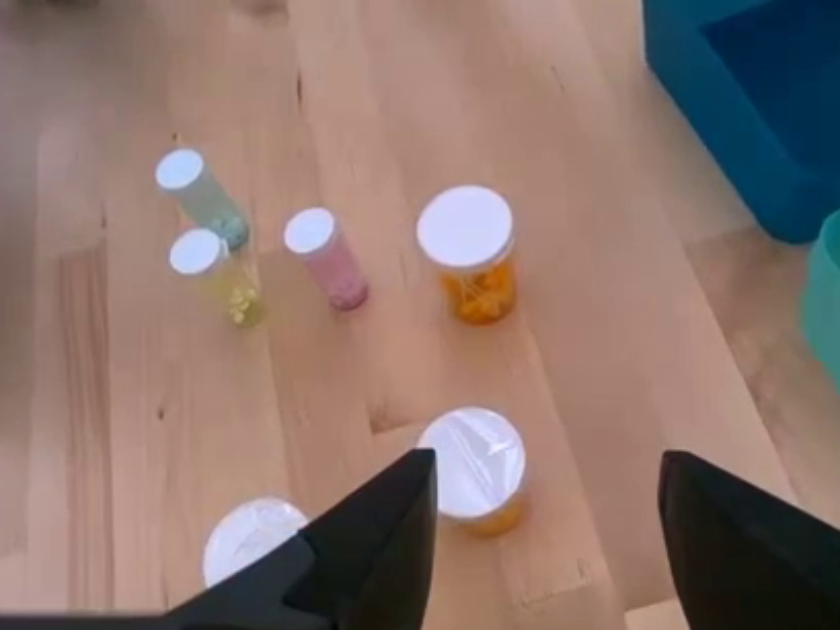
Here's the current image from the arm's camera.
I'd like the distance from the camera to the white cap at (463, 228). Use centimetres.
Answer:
Approximately 31.1 cm
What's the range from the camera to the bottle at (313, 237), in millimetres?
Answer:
Approximately 321 mm
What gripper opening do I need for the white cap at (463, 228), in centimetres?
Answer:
Approximately 4.4 cm
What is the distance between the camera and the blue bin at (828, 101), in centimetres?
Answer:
Approximately 39.5 cm
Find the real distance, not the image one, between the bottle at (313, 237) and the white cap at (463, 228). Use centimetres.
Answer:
Approximately 7.3 cm
